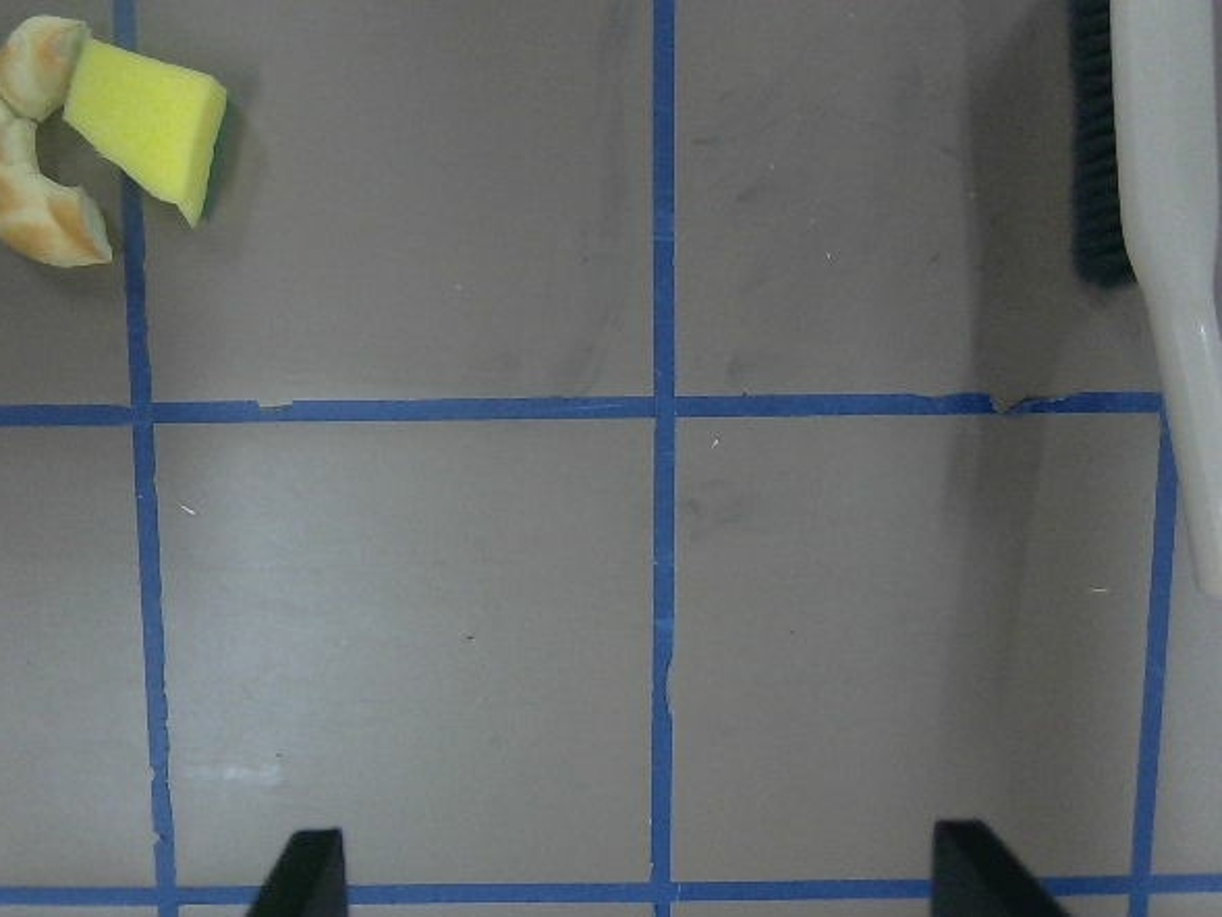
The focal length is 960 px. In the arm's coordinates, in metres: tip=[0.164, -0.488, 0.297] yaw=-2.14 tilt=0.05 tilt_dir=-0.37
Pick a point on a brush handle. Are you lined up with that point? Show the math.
Brush handle: pixel (1160, 36)
Where the gripper would land: (596, 589)
Error right in the image ≈ 0.225 m
Error up in the image ≈ 0.229 m
Image right, in the arm's axes = (cos(yaw), sin(yaw)) = (cos(-2.14), sin(-2.14)) = (-0.539, -0.842)
Image up, in the arm's axes = (-sin(yaw), cos(yaw)) = (0.842, -0.539)
Move = error right * image right + error up * image up = 0.225 * (-0.539, -0.842) + 0.229 * (0.842, -0.539) = (0.072, -0.313) m
Goal = tip + move = (0.164, -0.488) + (0.072, -0.313) = (0.236, -0.801) m
Distance to move = sqrt(0.072^2 + (-0.313)^2) = 0.321 m
Lined up (within 0.02 m)? 0.321 >= 0.02, so no
